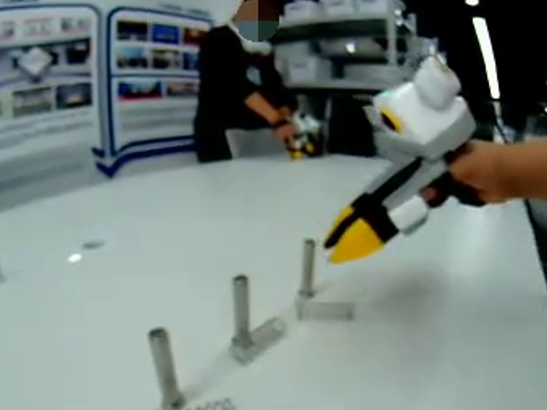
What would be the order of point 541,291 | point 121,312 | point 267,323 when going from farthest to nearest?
point 541,291, point 121,312, point 267,323

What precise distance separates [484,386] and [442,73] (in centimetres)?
24.8

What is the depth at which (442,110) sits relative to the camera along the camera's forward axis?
25.5 cm

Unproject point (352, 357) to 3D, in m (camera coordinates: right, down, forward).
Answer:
(0.064, 0.116, 0.242)

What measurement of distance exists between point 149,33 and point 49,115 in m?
0.976

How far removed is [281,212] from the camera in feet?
2.119

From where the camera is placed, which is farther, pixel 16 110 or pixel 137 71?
pixel 137 71

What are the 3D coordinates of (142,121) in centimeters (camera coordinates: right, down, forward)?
(-93.4, -64.8, 235.3)

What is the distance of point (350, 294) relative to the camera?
343 mm

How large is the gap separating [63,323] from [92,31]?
232.7 cm

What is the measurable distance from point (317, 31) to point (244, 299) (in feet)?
9.805

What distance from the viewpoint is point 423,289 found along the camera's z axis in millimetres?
357

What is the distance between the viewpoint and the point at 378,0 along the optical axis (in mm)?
2156

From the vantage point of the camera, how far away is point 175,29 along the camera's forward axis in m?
2.411

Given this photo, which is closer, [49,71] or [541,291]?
[541,291]

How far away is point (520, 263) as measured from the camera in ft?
1.487

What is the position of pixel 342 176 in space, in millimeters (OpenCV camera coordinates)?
(223, -96, 1093)

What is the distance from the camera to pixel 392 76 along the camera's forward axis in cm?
203.8

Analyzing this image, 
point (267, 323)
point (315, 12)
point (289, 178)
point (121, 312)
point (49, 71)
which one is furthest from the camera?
point (315, 12)

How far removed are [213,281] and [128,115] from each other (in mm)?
2242

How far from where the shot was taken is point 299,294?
13.22 inches

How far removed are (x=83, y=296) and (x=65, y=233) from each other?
0.276 m

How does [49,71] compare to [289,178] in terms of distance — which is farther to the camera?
[49,71]
